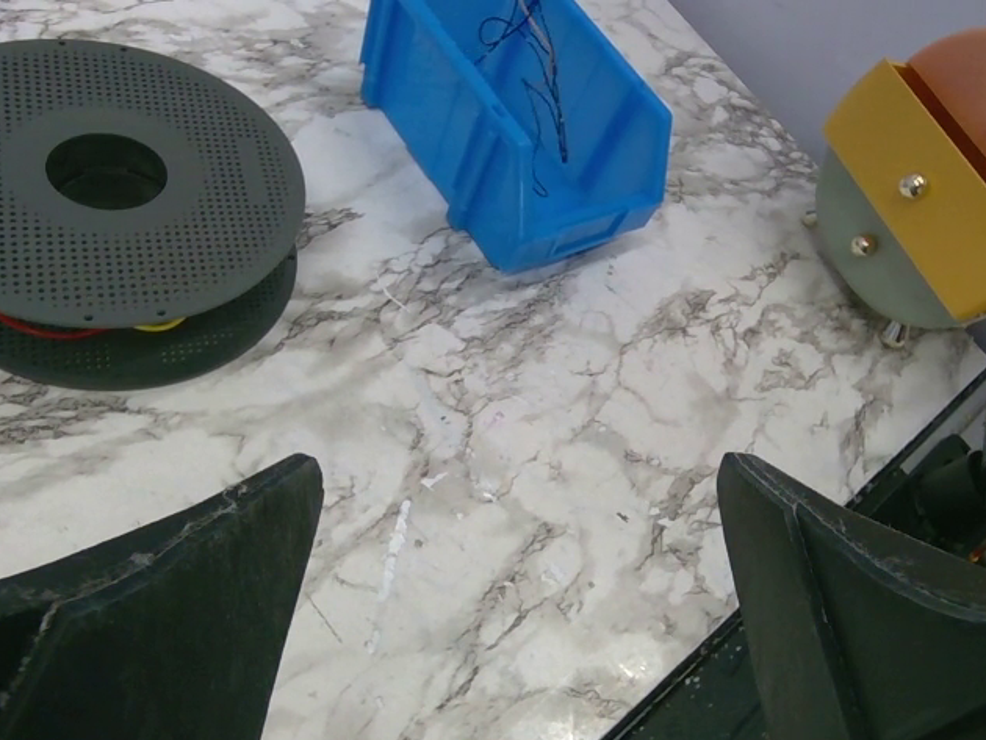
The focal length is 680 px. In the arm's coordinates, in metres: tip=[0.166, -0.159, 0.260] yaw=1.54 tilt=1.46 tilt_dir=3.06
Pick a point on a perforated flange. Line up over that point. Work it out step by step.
Perforated flange: at (94, 183)
Going straight down, the gripper lands at: (357, 673)
Offset right in the image ~ -0.185 m
Offset up in the image ~ 0.233 m
Image right, in the arm's axes = (cos(yaw), sin(yaw)) = (cos(1.54), sin(1.54)) = (0.031, 1.000)
Image up, in the arm's axes = (-sin(yaw), cos(yaw)) = (-1.000, 0.031)
Move = offset right * image right + offset up * image up = -0.185 * (0.031, 1.000) + 0.233 * (-1.000, 0.031) = (-0.239, -0.178) m
Target = tip + move = (0.166, -0.159) + (-0.239, -0.178) = (-0.073, -0.337) m
Distance to move = sqrt((-0.239)**2 + (-0.178)**2) = 0.298 m
Lined up already (within 0.02 m)? 0.298 >= 0.02, so no
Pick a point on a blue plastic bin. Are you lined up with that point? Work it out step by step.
Blue plastic bin: at (454, 55)
Going straight down, the gripper lands at: (357, 673)
Offset right in the image ~ -0.007 m (as if seen from straight overhead; perspective puts the point's pixel right of the landing spot)
Offset up in the image ~ 0.362 m
Image right, in the arm's axes = (cos(yaw), sin(yaw)) = (cos(1.54), sin(1.54)) = (0.031, 1.000)
Image up, in the arm's axes = (-sin(yaw), cos(yaw)) = (-1.000, 0.031)
Move = offset right * image right + offset up * image up = -0.007 * (0.031, 1.000) + 0.362 * (-1.000, 0.031) = (-0.362, 0.004) m
Target = tip + move = (0.166, -0.159) + (-0.362, 0.004) = (-0.196, -0.155) m
Distance to move = sqrt((-0.362)**2 + 0.004**2) = 0.362 m
Lined up (within 0.02 m)? 0.362 >= 0.02, so no
